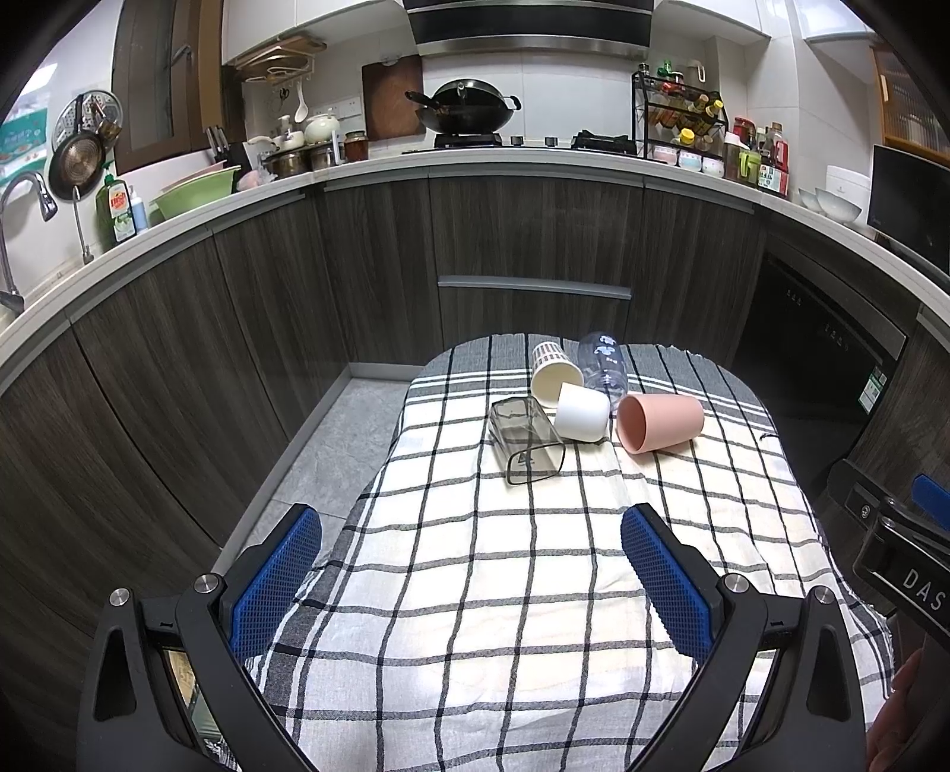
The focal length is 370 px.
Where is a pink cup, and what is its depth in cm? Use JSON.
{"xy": [651, 421], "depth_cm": 39.0}
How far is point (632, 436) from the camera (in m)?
0.442
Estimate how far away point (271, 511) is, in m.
0.939
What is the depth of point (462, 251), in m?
1.017
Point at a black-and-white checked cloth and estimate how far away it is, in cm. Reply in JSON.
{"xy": [476, 623], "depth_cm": 28.3}
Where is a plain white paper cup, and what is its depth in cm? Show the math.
Location: (582, 416)
Endpoints: (576, 440), (588, 388)
Size in the image = sqrt((588 - 576)**2 + (440 - 388)**2) = 53 px
Physical size ~ 6.5 cm
Distance = focal length * physical size / size in the image = 370 * 6.5 / 53 = 45.4 cm
